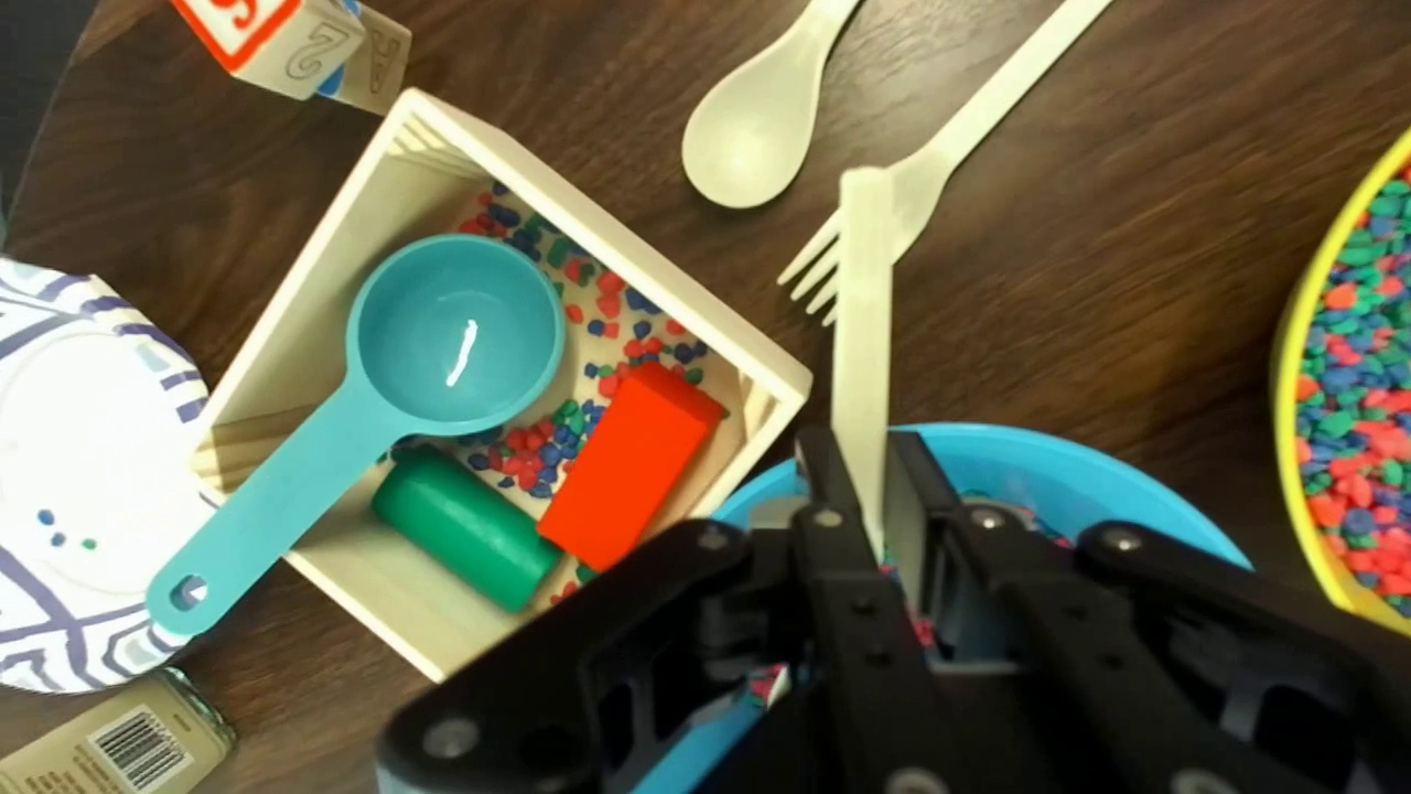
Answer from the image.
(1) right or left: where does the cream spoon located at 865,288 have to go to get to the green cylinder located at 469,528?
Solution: Left.
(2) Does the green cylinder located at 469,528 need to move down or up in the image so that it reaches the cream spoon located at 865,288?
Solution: Up.
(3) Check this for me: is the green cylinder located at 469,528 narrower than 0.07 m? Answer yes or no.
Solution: Yes.
